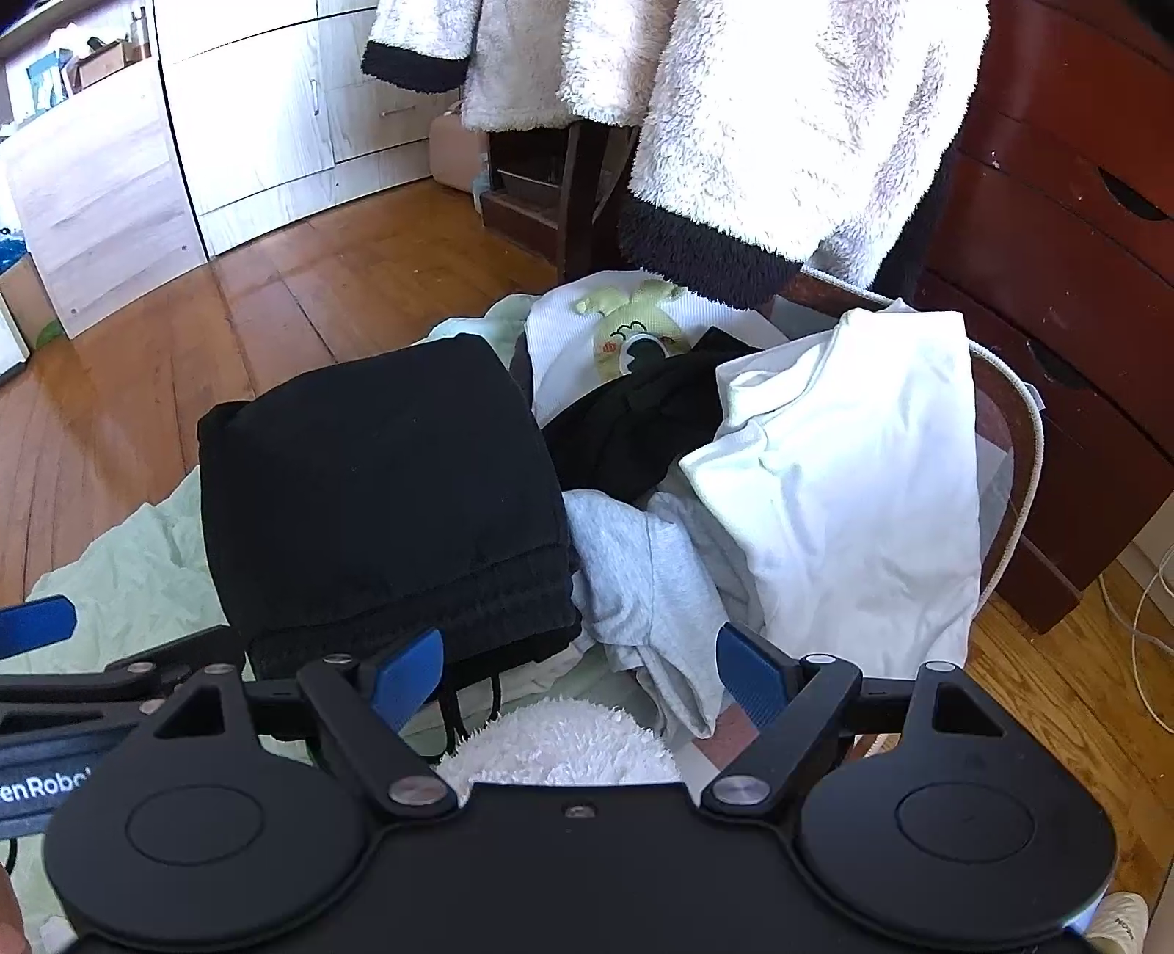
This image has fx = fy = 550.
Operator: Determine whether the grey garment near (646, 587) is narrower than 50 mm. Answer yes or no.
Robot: No
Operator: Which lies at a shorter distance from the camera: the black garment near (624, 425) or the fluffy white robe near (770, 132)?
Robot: The fluffy white robe
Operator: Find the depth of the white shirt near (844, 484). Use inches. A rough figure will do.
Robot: About 14 in
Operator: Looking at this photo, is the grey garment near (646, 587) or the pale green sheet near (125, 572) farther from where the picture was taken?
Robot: The pale green sheet
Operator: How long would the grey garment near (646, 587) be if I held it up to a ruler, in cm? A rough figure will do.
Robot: About 20 cm
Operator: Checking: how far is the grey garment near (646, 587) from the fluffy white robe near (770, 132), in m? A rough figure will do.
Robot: About 0.32 m
